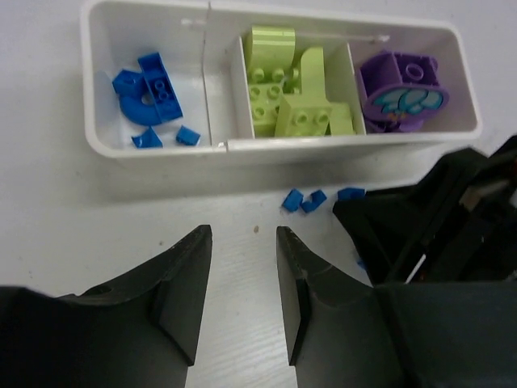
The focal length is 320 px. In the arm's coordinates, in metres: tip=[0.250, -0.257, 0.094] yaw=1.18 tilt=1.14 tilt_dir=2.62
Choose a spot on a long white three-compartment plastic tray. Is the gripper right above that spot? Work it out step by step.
Long white three-compartment plastic tray: pixel (323, 146)
Going straight down, the gripper lands at: (221, 247)
Error right in the image ≈ 0.054 m
Error up in the image ≈ 0.058 m
Image right, in the arm's axes = (cos(yaw), sin(yaw)) = (cos(1.18), sin(1.18)) = (0.381, 0.925)
Image up, in the arm's axes = (-sin(yaw), cos(yaw)) = (-0.925, 0.381)
Move = error right × image right + error up × image up = 0.054 × (0.381, 0.925) + 0.058 × (-0.925, 0.381) = (-0.033, 0.072) m
Target = tip + move = (0.250, -0.257) + (-0.033, 0.072) = (0.217, -0.185) m
Distance to move = √((-0.033)² + 0.072²) = 0.079 m
Lined up (within 0.02 m)? 0.079 ≥ 0.02, so no
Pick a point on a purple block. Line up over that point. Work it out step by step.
Purple block: pixel (402, 90)
Going straight down, the gripper lands at: (221, 247)
Error right in the image ≈ 0.110 m
Error up in the image ≈ 0.100 m
Image right, in the arm's axes = (cos(yaw), sin(yaw)) = (cos(1.18), sin(1.18)) = (0.381, 0.925)
Image up, in the arm's axes = (-sin(yaw), cos(yaw)) = (-0.925, 0.381)
Move = error right × image right + error up × image up = 0.110 × (0.381, 0.925) + 0.100 × (-0.925, 0.381) = (-0.051, 0.140) m
Target = tip + move = (0.250, -0.257) + (-0.051, 0.140) = (0.199, -0.117) m
Distance to move = √((-0.051)² + 0.140²) = 0.149 m
Lined up before the move (within 0.02 m)? 0.149 ≥ 0.02, so no
